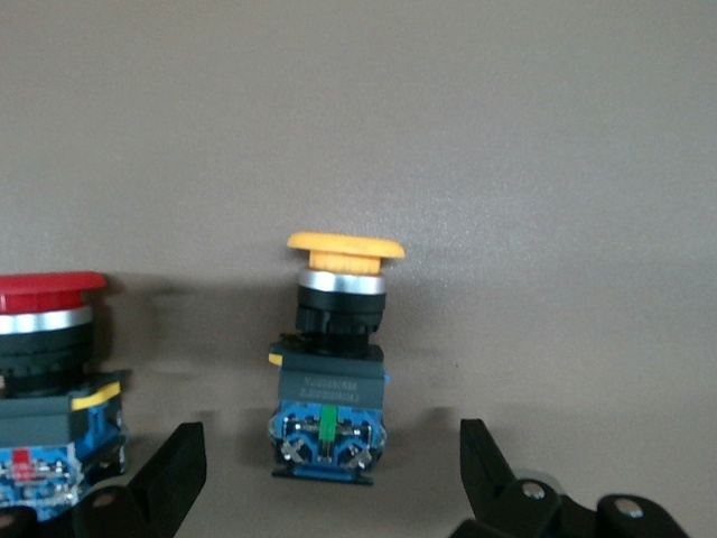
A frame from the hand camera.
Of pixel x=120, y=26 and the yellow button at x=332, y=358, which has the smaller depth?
The nearer one is the yellow button at x=332, y=358.
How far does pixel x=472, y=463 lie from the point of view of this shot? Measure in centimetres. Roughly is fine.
The depth is 13 centimetres.
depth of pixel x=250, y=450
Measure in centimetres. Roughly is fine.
Roughly 16 centimetres.
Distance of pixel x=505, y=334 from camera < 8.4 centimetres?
no
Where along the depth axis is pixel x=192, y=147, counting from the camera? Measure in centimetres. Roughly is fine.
Its depth is about 16 centimetres.
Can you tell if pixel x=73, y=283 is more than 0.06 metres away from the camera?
yes
